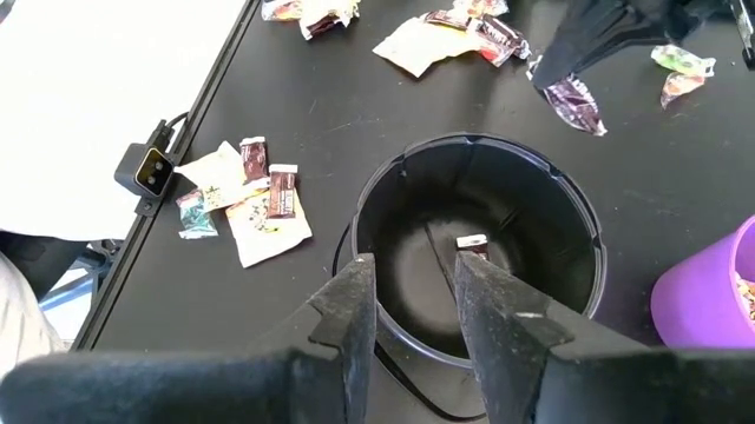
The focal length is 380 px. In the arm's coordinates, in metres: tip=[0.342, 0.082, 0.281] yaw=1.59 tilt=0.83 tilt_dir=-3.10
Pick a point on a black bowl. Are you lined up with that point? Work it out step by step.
Black bowl: at (467, 184)
Spot straight below the gripper: (399, 344)
Gap right in the picture ≈ 0.071 m
Gap up in the picture ≈ 0.155 m
Picture right, in the arm's axes = (cos(yaw), sin(yaw)) = (cos(1.59), sin(1.59)) = (-0.019, 1.000)
Picture up, in the arm's axes = (-sin(yaw), cos(yaw)) = (-1.000, -0.019)
Move = gap right * picture right + gap up * picture up = 0.071 * (-0.019, 1.000) + 0.155 * (-1.000, -0.019) = (-0.156, 0.068) m
New position = tip + move = (0.342, 0.082) + (-0.156, 0.068) = (0.186, 0.150) m
Distance to move = sqrt((-0.156)^2 + 0.068^2) = 0.170 m
Lined up (within 0.02 m)? 0.170 >= 0.02, so no
